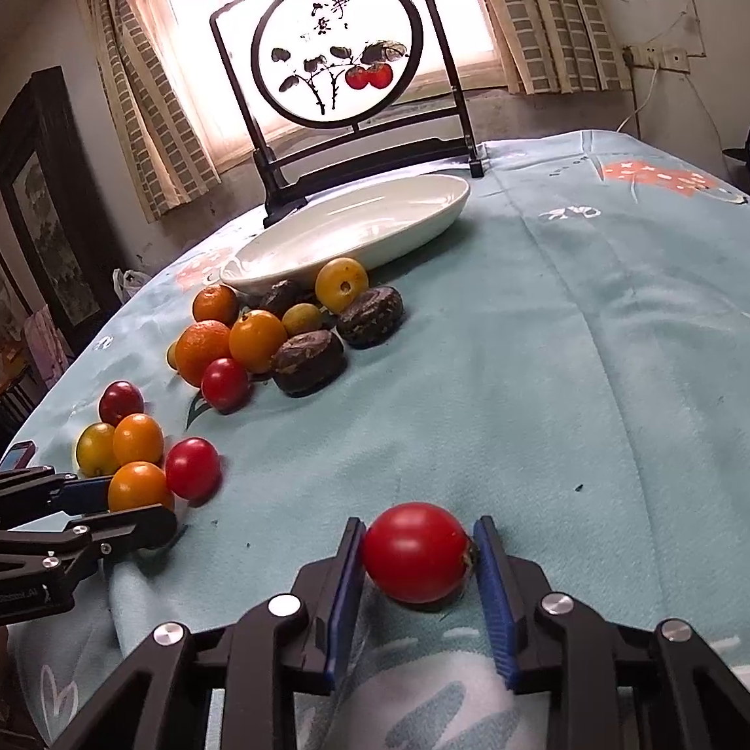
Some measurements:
**Width of the red tomato seen at (414,551) please. (in cm)**
2.9cm

**Depth reading at the red tomato seen at (414,551), in cm?**
10.2cm

